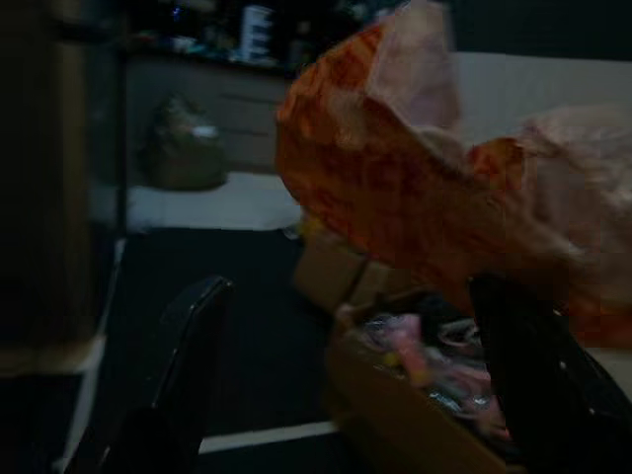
What's nearer the camera in this picture, point (x=306, y=435) or point (x=494, y=341)?
point (x=494, y=341)

Point (x=462, y=332) closer than point (x=324, y=172)? (Y/N)
N

Along the optical axis, what's the offset from point (x=611, y=222) to point (x=36, y=96), in cm?
about 80.9 cm

